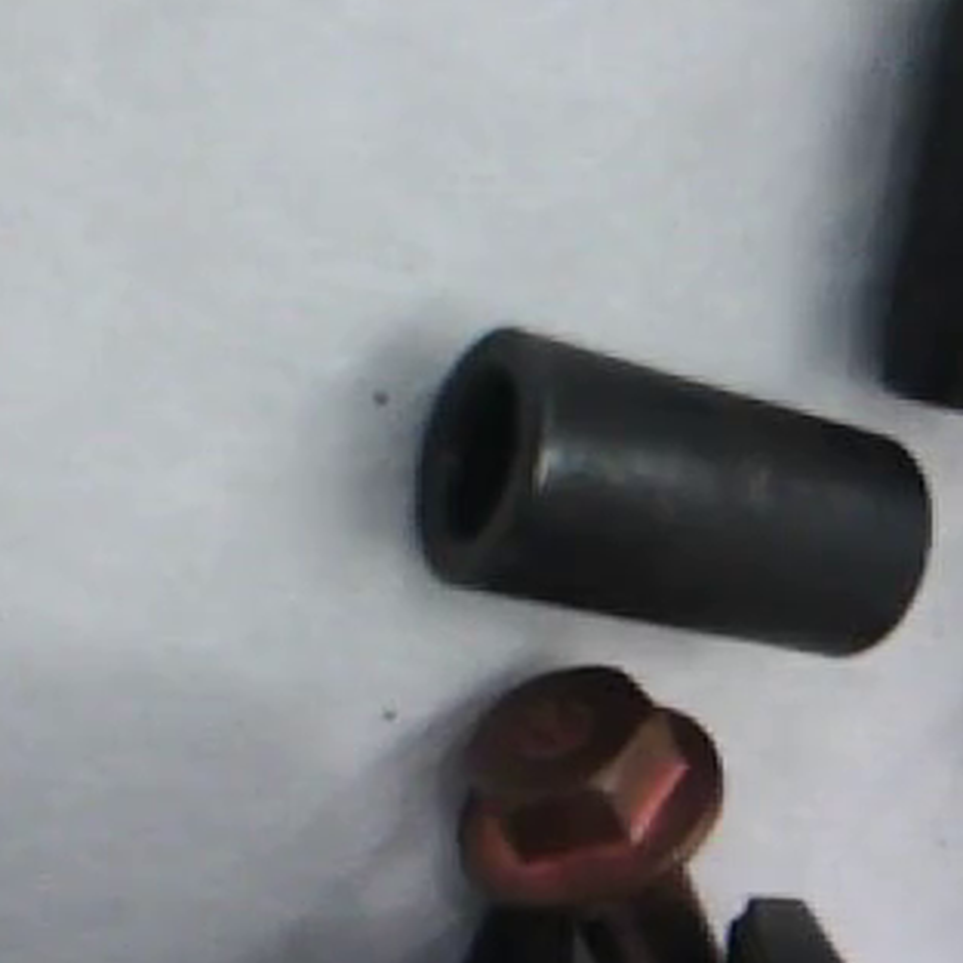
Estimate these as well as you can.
[request] What's the biggest dimension of the loose sleeve at column 672, row 487? Tell me briefly.
[reply] Approximately 38 mm.
[request] narrower than 30 mm, the loose sleeve at column 672, row 487?
[reply] Yes
[request] Guess how far the bolt at column 589, row 783 is from the lens. Tell me briefly.
[reply] Around 106 mm.
